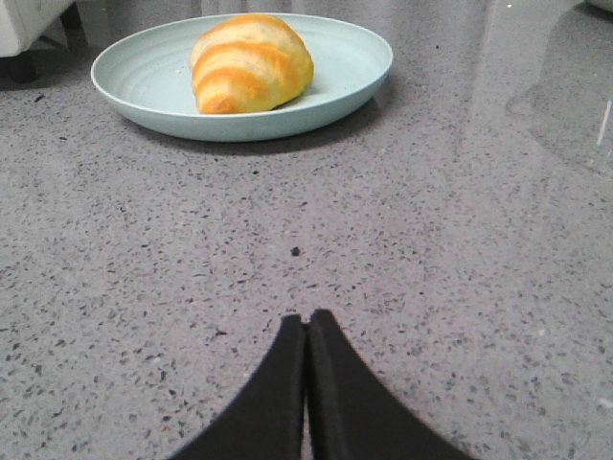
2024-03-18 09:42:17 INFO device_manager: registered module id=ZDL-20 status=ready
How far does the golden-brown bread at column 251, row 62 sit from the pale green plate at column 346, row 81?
84 mm.
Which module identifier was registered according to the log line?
ZDL-20
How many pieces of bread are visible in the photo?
There is one piece of bread visible.
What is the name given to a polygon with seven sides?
A heptagon
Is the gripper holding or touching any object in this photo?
No, the gripper does not appear to be holding or touching any object.
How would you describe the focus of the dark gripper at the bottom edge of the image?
The dark gripper at the bottom edge appears blurred and out of focus.
